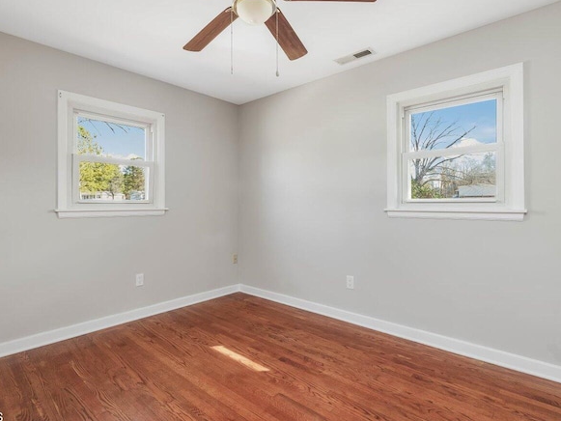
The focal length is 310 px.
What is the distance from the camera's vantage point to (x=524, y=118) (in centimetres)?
223

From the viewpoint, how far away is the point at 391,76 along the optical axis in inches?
113

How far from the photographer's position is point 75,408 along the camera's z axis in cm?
183

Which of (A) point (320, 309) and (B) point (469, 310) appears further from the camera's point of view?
(A) point (320, 309)

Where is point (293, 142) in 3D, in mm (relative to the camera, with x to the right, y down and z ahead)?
(145, -796, 3662)

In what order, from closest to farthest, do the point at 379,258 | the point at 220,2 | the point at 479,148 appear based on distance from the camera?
the point at 220,2, the point at 479,148, the point at 379,258

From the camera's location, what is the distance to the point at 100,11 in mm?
2165

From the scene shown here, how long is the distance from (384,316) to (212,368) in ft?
5.27

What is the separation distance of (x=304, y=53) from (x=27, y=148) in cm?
233

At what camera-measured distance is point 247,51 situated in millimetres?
2740

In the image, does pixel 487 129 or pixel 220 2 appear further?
pixel 487 129

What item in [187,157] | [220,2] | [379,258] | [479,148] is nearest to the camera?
[220,2]

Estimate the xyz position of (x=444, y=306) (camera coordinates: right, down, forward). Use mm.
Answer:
(1341, 785, 2604)

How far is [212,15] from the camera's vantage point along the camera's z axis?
2.25 meters

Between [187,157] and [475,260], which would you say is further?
[187,157]

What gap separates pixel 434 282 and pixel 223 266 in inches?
98.6

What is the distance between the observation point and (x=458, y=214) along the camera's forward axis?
2.53m

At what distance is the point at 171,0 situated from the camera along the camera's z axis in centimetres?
206

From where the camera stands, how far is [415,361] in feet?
7.82

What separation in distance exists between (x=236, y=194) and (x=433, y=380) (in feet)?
9.93

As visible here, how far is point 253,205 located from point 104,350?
7.38ft

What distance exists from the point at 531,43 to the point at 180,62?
2818mm

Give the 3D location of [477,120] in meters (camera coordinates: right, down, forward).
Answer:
(1.59, -0.73, 2.55)
